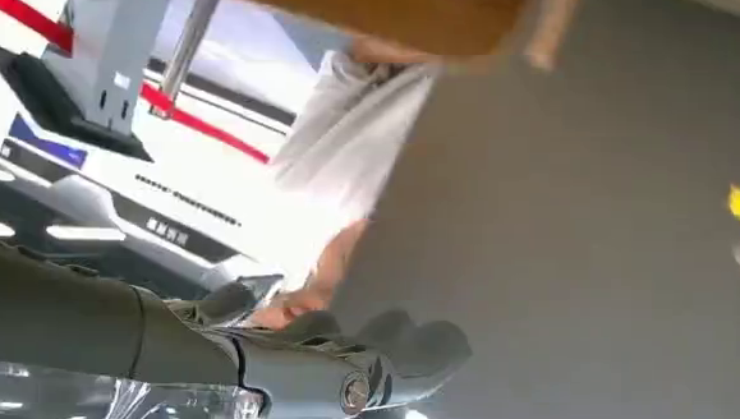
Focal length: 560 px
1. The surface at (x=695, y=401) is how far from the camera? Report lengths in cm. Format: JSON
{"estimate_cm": 24}
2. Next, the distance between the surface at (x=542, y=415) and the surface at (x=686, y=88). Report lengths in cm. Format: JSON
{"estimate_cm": 18}
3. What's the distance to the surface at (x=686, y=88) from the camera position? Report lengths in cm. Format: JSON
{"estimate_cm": 29}
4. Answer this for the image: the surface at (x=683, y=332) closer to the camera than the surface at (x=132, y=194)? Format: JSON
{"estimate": true}
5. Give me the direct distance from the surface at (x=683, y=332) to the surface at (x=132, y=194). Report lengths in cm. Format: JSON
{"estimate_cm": 808}
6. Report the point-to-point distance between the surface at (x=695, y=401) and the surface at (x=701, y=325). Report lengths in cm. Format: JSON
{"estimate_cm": 3}
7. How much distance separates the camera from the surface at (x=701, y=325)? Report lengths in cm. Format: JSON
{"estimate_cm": 25}
